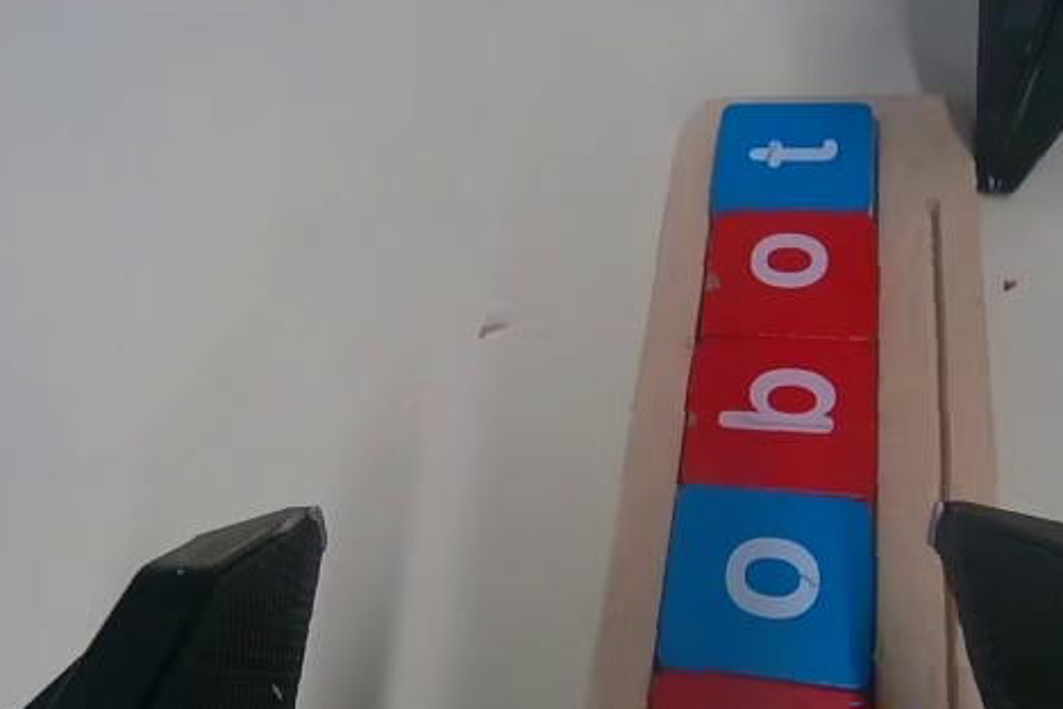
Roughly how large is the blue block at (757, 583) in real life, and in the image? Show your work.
Real size: about 2.9 cm
Endpoints: (665, 573), (873, 596)
Apparent size = sqrt((873 - 665)^2 + (596 - 573)^2) = 209 px
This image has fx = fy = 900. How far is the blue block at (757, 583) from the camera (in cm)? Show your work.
Depth = focal length * real size / apparent size = 900 * 2.9 / 209 = 12.5 cm
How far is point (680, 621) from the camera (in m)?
0.124
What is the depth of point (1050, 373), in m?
0.147
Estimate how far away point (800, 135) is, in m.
0.173
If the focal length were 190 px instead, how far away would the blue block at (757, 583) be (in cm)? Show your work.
Depth = focal length * real size / apparent size = 190 * 2.9 / 209 = 2.6 cm
